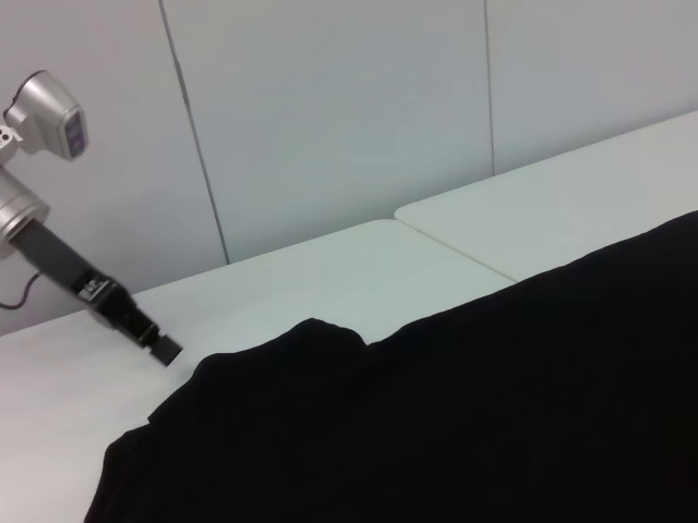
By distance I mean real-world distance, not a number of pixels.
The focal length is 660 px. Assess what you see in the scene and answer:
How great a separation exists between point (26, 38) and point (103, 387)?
13.41 inches

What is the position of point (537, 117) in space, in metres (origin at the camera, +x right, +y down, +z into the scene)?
(0.246, -0.198, 0.902)

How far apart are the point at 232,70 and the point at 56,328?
0.33m

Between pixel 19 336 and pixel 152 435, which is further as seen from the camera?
pixel 19 336

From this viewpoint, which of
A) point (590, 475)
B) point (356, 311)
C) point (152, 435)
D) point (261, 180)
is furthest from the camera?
point (261, 180)

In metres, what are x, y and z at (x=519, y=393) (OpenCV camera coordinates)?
(0.114, 0.092, 0.463)

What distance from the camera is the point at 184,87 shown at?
70.5 centimetres

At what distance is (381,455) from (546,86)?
0.63 m

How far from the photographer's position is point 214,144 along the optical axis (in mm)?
739

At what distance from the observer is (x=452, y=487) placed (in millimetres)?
396

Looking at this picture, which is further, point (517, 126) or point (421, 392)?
point (517, 126)

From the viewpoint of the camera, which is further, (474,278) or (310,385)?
(474,278)

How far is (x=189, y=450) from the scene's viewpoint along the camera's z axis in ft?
1.50

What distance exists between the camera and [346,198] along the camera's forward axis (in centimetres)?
83.0

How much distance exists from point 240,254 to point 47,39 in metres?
0.30

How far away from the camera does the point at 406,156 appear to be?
843 millimetres

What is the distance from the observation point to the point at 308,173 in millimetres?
797

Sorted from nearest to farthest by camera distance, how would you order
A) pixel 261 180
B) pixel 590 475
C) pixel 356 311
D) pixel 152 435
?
1. pixel 590 475
2. pixel 152 435
3. pixel 356 311
4. pixel 261 180

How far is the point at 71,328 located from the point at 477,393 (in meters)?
0.43

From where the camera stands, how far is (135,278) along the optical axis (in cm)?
76.0

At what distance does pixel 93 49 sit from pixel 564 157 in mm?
606

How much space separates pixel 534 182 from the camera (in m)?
0.85

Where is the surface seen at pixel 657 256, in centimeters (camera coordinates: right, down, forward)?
(27.6, -0.6, 61.2)
